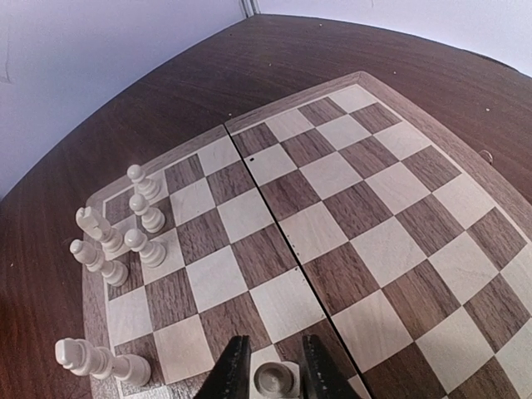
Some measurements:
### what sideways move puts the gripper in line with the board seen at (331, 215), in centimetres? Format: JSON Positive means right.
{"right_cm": 3.2}

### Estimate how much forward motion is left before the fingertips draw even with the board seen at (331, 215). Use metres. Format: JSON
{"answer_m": 0.075}

